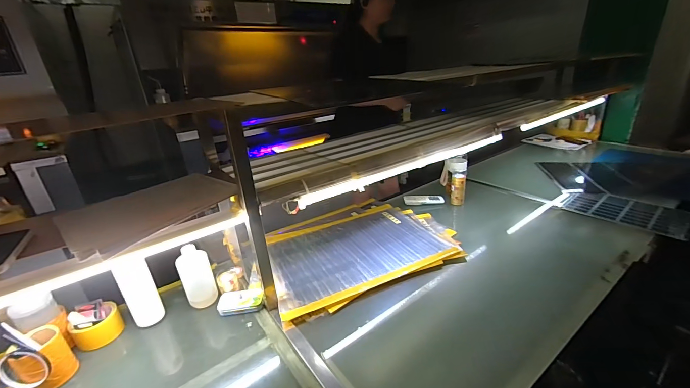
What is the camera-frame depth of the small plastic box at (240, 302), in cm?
81.0
